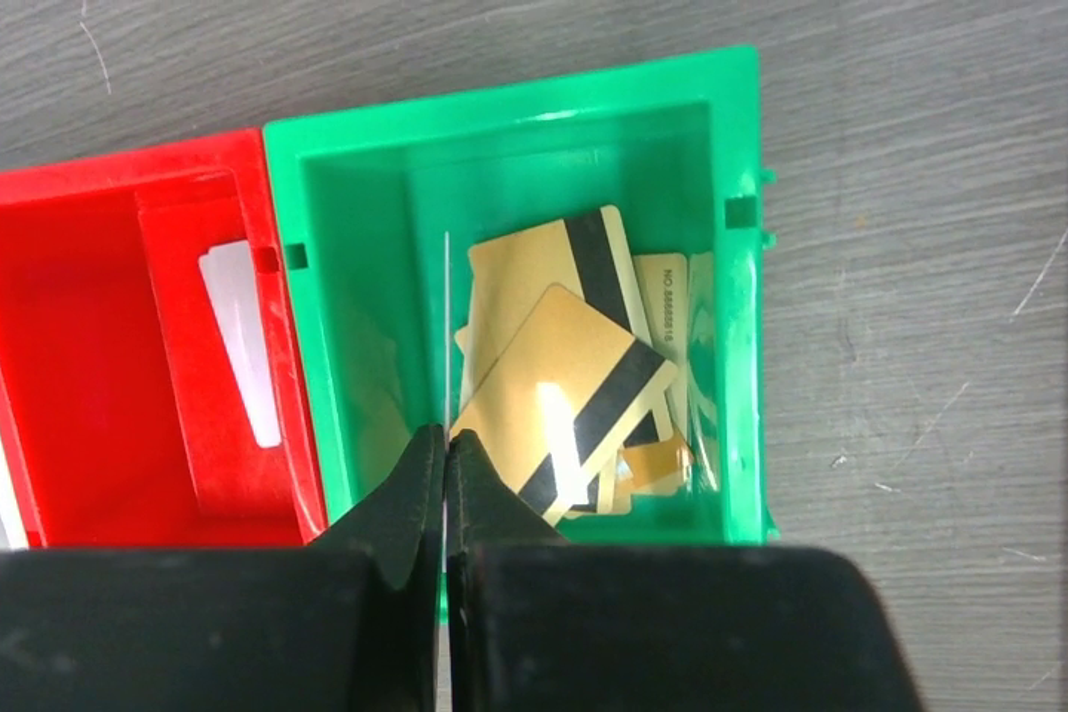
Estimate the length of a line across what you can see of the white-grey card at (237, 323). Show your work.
Physical size ≈ 8.7 cm
Opposite edges: (222, 245), (262, 447)
Size in pixels = √((262 − 222)² + (447 − 245)²) = 206 px
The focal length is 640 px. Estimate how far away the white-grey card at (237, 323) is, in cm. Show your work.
Distance = focal length × physical size / size in pixels = 640 × 8.7 / 206 = 27.0 cm
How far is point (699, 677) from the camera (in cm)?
3.0
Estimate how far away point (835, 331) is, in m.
0.21
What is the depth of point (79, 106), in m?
0.27
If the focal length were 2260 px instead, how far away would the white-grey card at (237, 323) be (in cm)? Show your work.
Distance = focal length × physical size / size in pixels = 2260 × 8.7 / 206 = 95.4 cm
